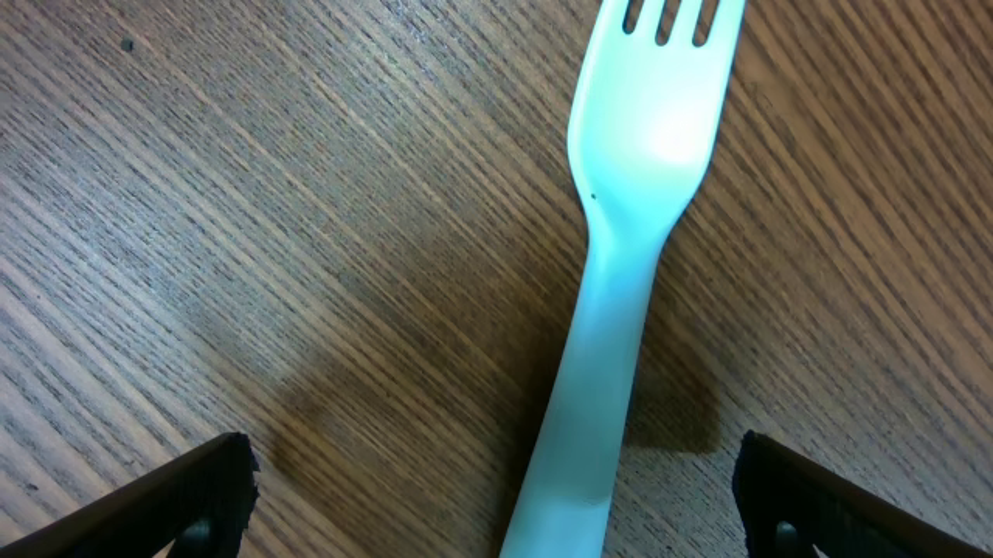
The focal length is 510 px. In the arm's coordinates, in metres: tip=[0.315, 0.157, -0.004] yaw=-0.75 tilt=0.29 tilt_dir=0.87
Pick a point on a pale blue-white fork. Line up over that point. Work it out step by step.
Pale blue-white fork: at (649, 90)
Spot straight below the gripper: (493, 440)
Error right in the image ≈ 0.026 m
Error up in the image ≈ 0.067 m
Image right, in the arm's axes = (cos(yaw), sin(yaw)) = (cos(-0.75), sin(-0.75)) = (0.732, -0.682)
Image up, in the arm's axes = (-sin(yaw), cos(yaw)) = (0.682, 0.732)
Move = error right × image right + error up × image up = 0.026 × (0.732, -0.682) + 0.067 × (0.682, 0.732) = (0.065, 0.031) m
Target = tip + move = (0.315, 0.157) + (0.065, 0.031) = (0.380, 0.188) m
Distance to move = √(0.065² + 0.031²) = 0.072 m
Lined up to begin with (within 0.02 m)? 0.072 ≥ 0.02, so no
